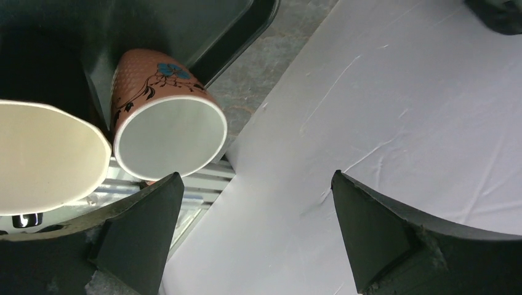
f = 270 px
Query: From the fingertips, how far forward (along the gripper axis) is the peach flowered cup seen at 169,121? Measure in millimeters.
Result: The fingertips would draw level with the peach flowered cup seen at 169,121 after a forward move of 78 mm.
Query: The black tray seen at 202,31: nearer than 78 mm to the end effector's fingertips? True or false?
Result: false
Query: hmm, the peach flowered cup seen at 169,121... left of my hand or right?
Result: To center on the peach flowered cup seen at 169,121, the arm must translate left.
